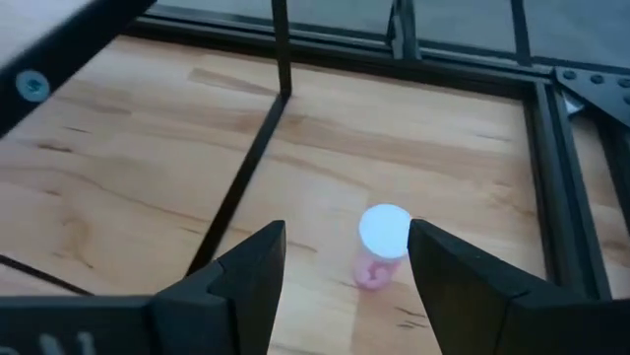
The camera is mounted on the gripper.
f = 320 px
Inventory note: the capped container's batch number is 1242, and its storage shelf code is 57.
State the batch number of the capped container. Batch number 1242
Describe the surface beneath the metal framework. It is a light-coloured wooden surface with visible grain.
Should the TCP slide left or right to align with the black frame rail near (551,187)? Right
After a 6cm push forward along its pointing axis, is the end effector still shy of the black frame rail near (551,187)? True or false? True
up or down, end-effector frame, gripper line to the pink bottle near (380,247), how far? Down: 2.3cm
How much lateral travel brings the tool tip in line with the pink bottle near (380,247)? Right: 1.7cm
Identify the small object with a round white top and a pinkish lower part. It is a small container, like a bottle, with a white lid.
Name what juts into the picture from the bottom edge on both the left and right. They are the black fingers of a gripper.
